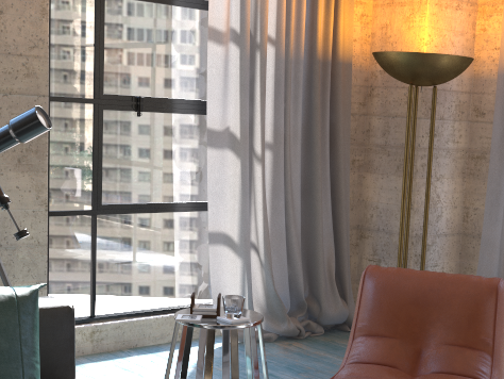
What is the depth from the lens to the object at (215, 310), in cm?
379.0
